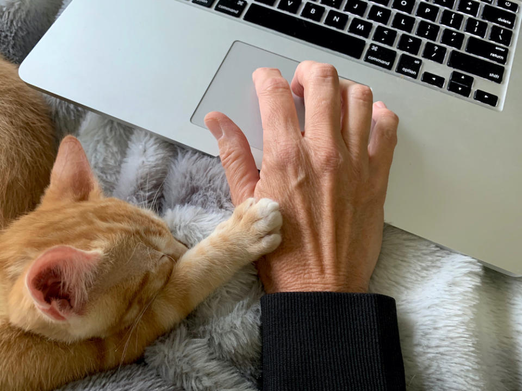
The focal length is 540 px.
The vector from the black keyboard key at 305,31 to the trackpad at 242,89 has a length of 7 centimeters.
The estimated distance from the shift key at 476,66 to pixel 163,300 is 28 centimeters.
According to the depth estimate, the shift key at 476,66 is 40 centimeters from the camera.
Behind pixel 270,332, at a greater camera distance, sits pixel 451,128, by 7 centimeters.
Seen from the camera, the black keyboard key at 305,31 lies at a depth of 42 centimeters.
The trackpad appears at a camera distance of 40 centimeters.
